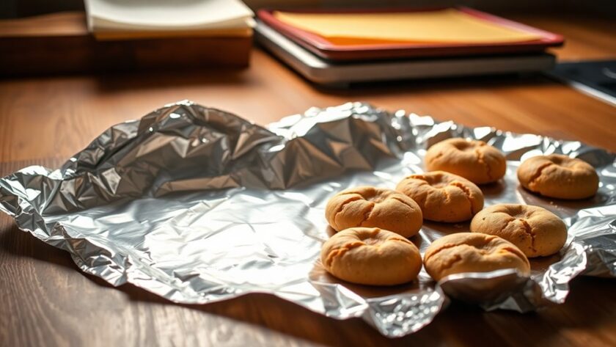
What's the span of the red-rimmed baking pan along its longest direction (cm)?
Approximately 28.9 centimeters
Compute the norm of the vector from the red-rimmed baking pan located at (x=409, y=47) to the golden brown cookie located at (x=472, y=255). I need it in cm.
Approximately 38.4 centimeters
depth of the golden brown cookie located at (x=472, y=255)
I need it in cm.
Approximately 69.7 centimeters
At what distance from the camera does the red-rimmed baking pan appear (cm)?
Approximately 104.2 centimeters
